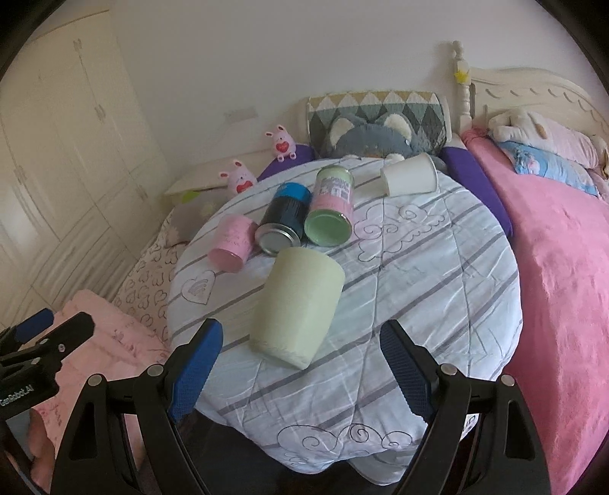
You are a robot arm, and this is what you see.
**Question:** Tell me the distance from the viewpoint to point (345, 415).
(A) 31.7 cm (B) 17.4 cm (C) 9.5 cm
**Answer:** B

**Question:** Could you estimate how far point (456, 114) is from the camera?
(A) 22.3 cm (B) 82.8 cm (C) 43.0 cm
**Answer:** B

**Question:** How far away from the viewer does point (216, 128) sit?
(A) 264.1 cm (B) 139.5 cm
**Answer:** B

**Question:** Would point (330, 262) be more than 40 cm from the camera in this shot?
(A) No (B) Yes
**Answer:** A

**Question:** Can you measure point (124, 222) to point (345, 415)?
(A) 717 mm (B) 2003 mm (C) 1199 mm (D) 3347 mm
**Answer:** B

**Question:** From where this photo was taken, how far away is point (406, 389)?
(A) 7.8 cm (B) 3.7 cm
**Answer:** A

